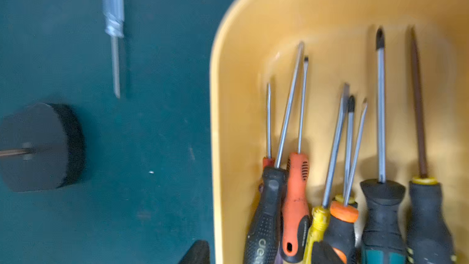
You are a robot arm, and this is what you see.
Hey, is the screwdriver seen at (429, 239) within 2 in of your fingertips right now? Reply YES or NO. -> NO
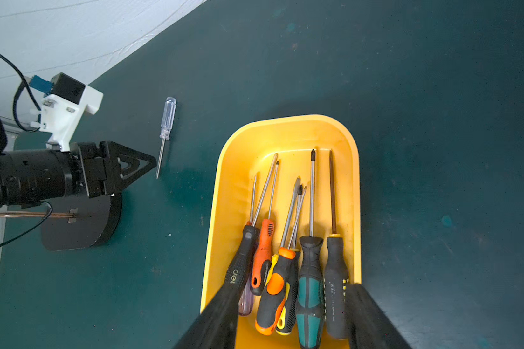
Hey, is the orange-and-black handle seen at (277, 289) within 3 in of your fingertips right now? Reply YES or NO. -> NO
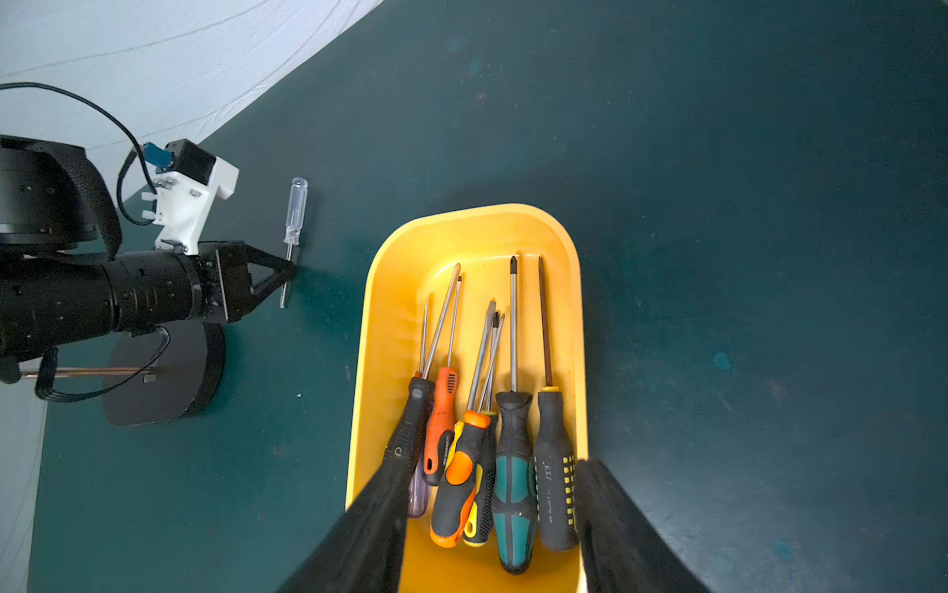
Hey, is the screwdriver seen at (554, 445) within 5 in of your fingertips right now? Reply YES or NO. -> NO
